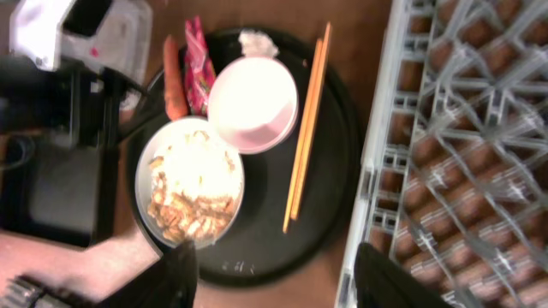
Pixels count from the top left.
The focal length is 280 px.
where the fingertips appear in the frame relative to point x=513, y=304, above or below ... above
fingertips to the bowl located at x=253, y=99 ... 321 mm
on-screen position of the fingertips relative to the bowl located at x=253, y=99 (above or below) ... below
